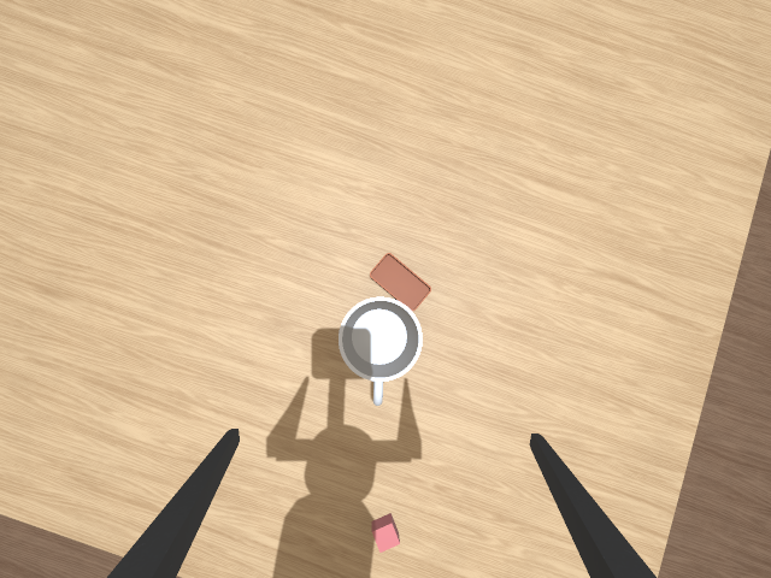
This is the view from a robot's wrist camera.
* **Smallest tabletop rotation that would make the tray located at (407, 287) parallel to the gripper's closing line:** 39°
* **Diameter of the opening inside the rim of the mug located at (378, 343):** 3 inches
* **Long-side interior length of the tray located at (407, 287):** 3 inches
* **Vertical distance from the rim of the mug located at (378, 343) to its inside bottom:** 3 inches
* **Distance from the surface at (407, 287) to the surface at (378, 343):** 3 inches
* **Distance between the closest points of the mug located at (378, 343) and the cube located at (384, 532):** 5 inches
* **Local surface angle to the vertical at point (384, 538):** 90°
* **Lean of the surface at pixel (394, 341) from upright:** 90°
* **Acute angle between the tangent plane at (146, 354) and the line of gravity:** 90°
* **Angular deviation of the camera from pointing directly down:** 5°
